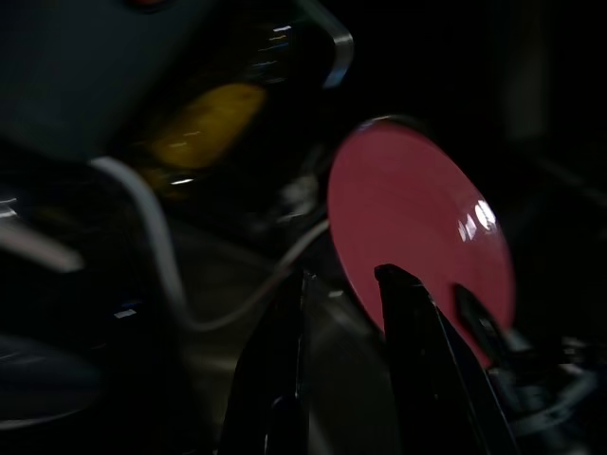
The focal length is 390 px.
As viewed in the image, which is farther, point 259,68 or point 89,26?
point 259,68

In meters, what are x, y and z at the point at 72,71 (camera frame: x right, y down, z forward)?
(-0.167, -0.110, 0.275)

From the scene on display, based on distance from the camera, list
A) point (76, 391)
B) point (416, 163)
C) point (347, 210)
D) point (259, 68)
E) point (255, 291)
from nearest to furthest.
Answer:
point (76, 391) < point (347, 210) < point (416, 163) < point (259, 68) < point (255, 291)

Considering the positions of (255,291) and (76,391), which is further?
(255,291)

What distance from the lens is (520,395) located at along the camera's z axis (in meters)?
0.26

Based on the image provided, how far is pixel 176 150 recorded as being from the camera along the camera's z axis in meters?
0.44

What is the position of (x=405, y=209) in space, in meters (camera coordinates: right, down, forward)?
(0.072, -0.011, 0.277)

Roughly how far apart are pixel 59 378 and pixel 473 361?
0.19 meters

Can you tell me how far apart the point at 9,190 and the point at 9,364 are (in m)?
0.13

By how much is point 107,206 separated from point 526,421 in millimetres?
361

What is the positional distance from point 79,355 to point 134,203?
224 mm

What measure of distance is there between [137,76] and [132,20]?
0.142 ft

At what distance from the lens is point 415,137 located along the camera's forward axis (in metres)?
0.30

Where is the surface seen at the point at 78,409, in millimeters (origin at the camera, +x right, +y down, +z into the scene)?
(-106, 87, 179)

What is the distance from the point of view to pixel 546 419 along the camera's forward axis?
25.6 centimetres

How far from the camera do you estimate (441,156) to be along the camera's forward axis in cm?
31.3

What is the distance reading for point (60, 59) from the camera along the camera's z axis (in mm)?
269

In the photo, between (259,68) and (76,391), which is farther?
(259,68)

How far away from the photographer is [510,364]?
0.892 ft

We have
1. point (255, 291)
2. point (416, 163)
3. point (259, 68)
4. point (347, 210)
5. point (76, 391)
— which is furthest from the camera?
point (255, 291)

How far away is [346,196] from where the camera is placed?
24.1 centimetres

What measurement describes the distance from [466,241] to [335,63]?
18.1cm

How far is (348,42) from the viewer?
31.2 centimetres
